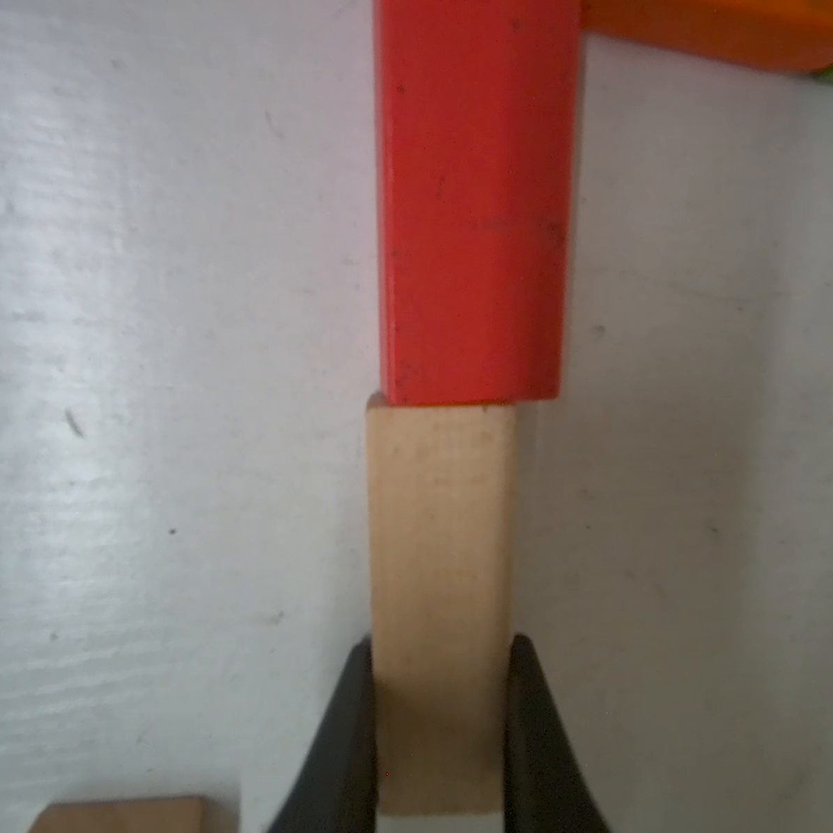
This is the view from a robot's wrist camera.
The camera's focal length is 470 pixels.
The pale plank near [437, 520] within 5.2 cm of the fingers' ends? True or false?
True.
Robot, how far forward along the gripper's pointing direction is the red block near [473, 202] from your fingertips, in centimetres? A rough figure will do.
Around 1 cm.
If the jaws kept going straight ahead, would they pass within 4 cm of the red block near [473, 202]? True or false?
False.
